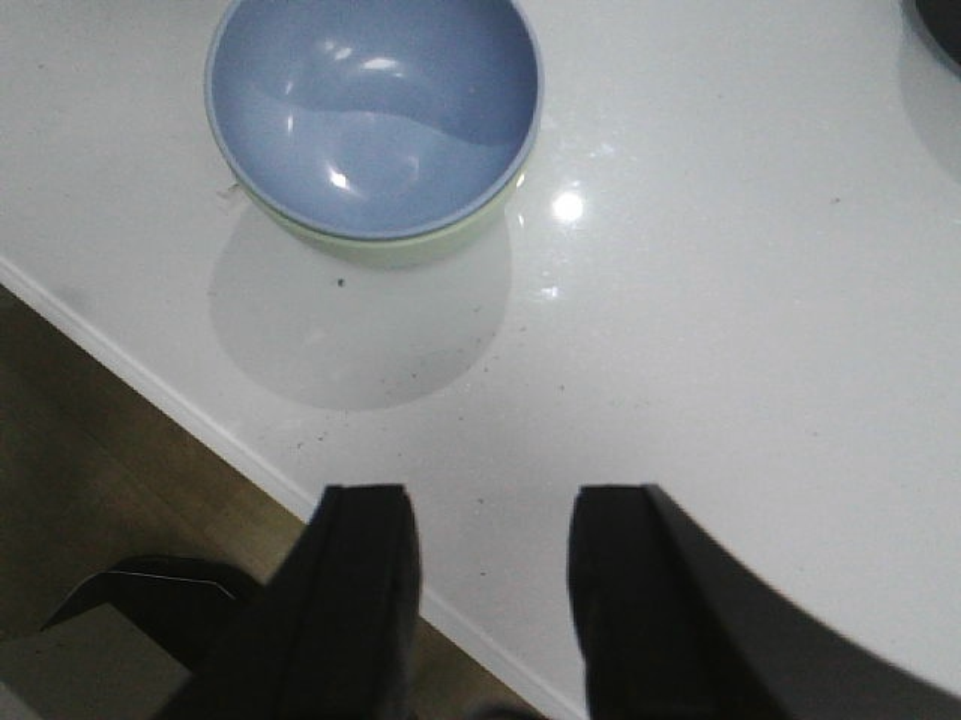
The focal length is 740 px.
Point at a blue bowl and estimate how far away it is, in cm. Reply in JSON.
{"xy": [376, 120], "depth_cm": 36.3}
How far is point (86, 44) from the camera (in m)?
0.40
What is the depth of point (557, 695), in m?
0.28
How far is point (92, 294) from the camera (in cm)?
34.6
